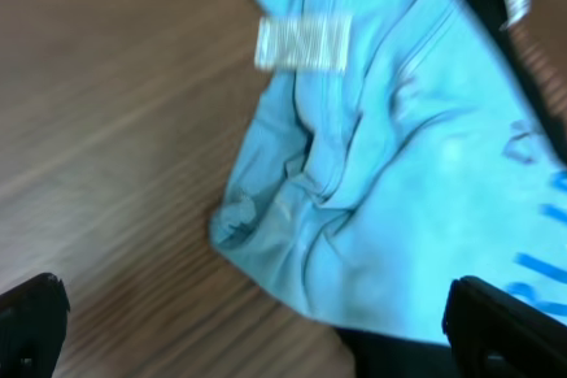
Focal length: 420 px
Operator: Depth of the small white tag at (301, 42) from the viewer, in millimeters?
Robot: Approximately 206 millimeters.
